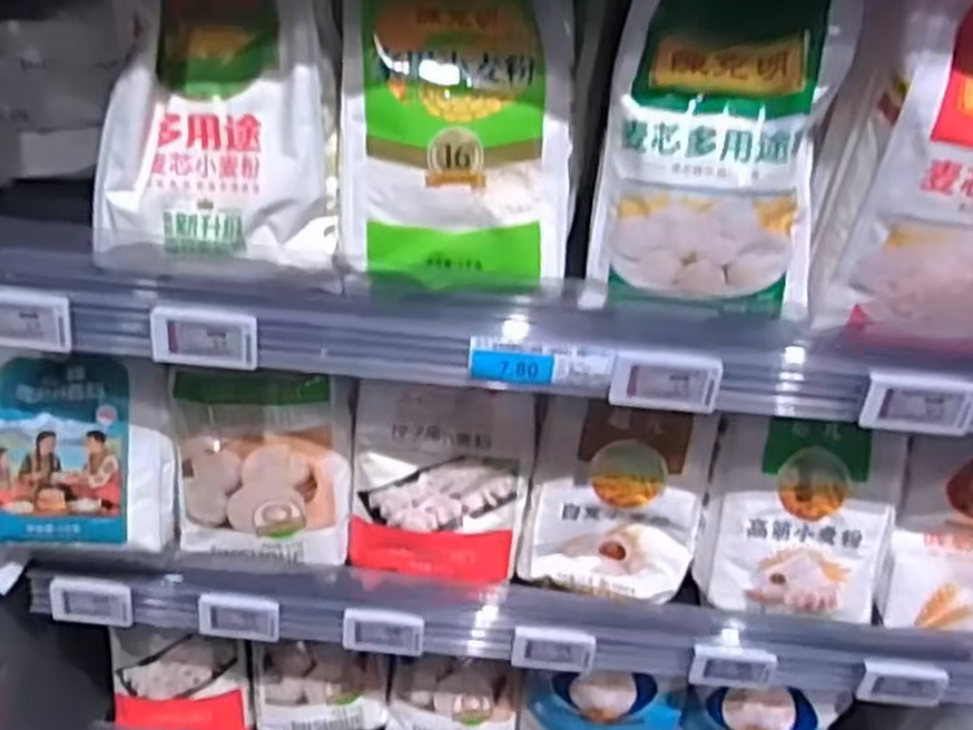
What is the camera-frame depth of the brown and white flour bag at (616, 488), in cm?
74.0
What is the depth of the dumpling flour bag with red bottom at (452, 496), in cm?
73.0
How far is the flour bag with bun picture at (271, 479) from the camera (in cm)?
73.8
